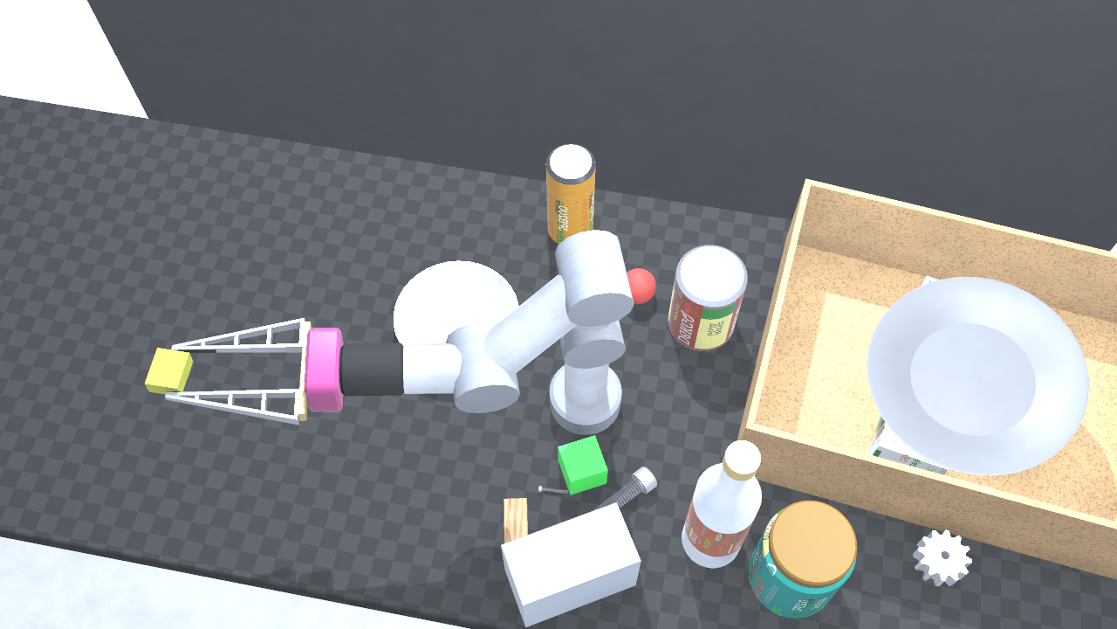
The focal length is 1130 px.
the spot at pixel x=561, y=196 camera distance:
1.216 meters.
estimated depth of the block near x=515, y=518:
1.131 meters.
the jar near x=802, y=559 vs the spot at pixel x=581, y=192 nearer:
The jar near x=802, y=559.
